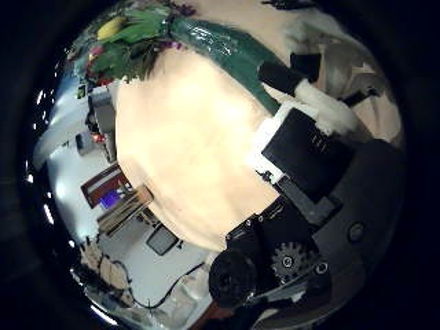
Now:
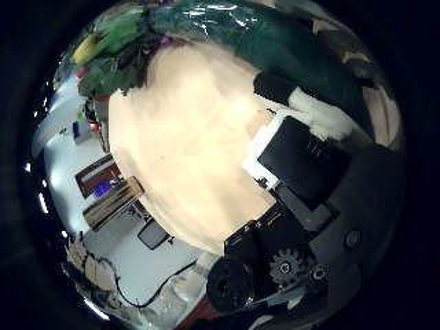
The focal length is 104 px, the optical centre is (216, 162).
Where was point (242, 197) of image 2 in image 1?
[236, 194]
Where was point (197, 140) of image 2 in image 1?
[199, 154]
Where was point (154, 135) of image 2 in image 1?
[164, 150]
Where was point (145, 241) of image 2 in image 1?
[153, 247]
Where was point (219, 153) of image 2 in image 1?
[215, 162]
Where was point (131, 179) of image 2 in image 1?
[140, 187]
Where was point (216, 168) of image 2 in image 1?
[214, 173]
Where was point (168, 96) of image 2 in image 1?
[174, 121]
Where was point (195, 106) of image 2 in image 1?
[196, 130]
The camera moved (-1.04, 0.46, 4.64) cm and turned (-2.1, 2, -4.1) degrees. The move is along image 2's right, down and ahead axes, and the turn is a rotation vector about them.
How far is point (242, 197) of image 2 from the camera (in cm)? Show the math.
In image 1: (236, 194)
Lens distortion: small
Without the rotation = (236, 194) rotated by (2.1, -2, 4.1) degrees = (230, 191)
Parallax in x = 230 - 242 = -12 px
Pixels from centre = 230 - 216 = 14 px
Depth = (focal length · move right - pixels from centre · move ahead) / parallax = (104 · (-1.04) - 14 · 4.64) / (-12) = (-108.16 - 64.96) / (-12) = -173.12 / (-12) = 14.4 cm
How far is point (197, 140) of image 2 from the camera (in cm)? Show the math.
In image 1: (199, 154)
Lens distortion: small
Without the rotation = (199, 154) rotated by (2.1, -2, 4.1) degrees = (196, 149)
Parallax in y = 149 - 140 = 9 px, too small to triangulate
Estimated depth ≈ 12.8 cm
